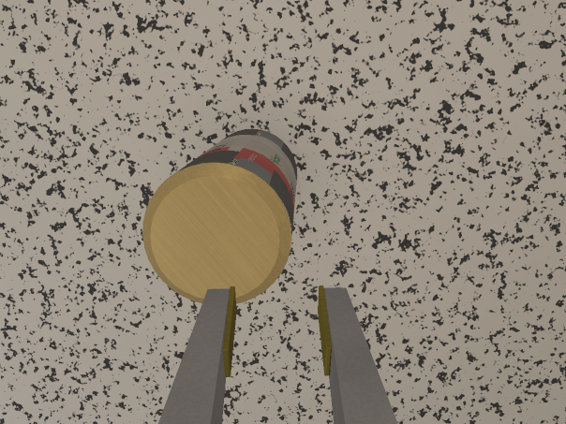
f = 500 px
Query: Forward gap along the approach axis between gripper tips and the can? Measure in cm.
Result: about 3.3 centimeters
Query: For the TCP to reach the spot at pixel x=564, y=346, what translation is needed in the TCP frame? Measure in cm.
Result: right 18.4 centimeters, down 14.4 centimeters, forward 11.5 centimeters
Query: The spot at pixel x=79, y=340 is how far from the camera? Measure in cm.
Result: about 33.5 centimeters
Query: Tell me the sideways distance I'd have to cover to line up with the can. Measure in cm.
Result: left 1.7 centimeters
